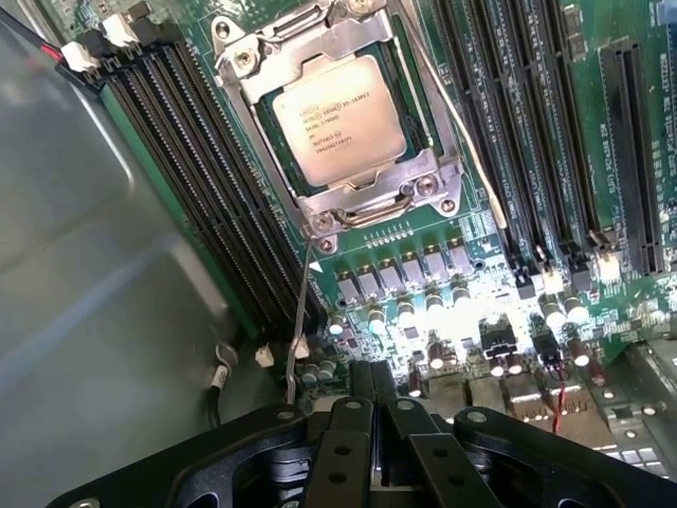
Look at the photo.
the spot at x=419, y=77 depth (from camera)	15.1cm.
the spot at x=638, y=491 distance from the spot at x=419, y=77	13.4cm.
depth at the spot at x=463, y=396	20.8cm.
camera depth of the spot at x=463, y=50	14.4cm.
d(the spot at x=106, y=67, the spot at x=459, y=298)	17.0cm.
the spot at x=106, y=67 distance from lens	15.4cm.
